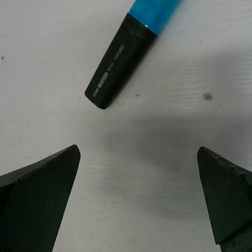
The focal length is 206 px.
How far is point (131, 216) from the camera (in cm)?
19.5
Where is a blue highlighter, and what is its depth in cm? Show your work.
Pixel: (117, 65)
Endpoints: (114, 38), (142, 56)
Apparent size = sqrt((142 - 114)**2 + (56 - 38)**2) = 33 px
Physical size ~ 2.5 cm
Depth = focal length * physical size / apparent size = 206 * 2.5 / 33 = 15.6 cm
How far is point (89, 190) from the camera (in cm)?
20.6
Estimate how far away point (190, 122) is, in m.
0.160
